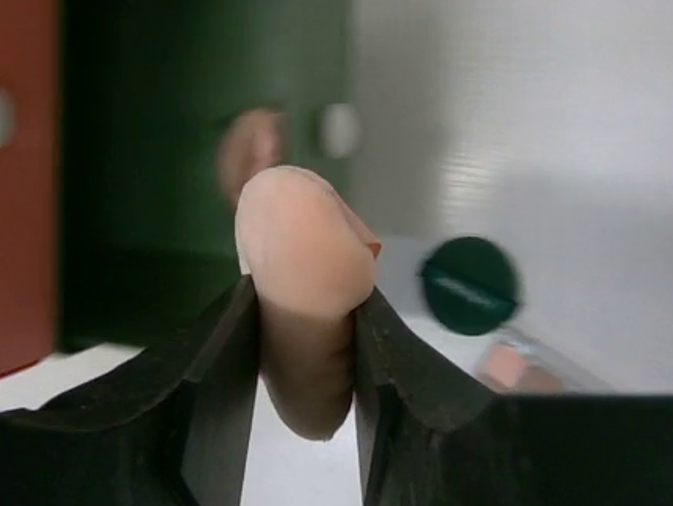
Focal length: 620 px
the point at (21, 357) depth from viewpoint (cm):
23.5
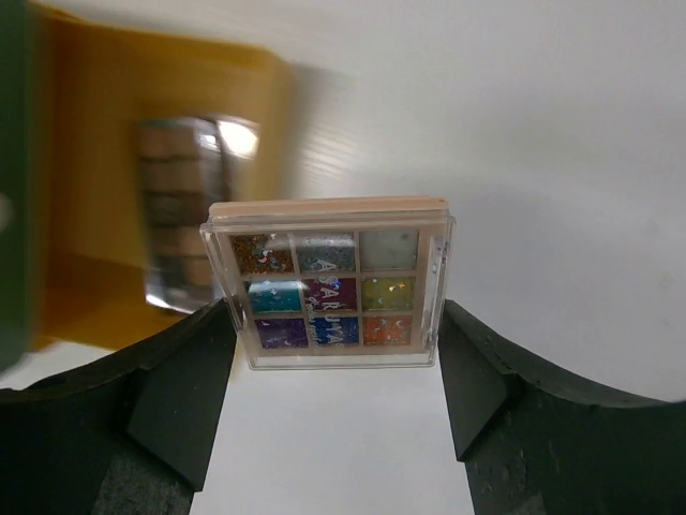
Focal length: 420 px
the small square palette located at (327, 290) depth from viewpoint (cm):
13.0
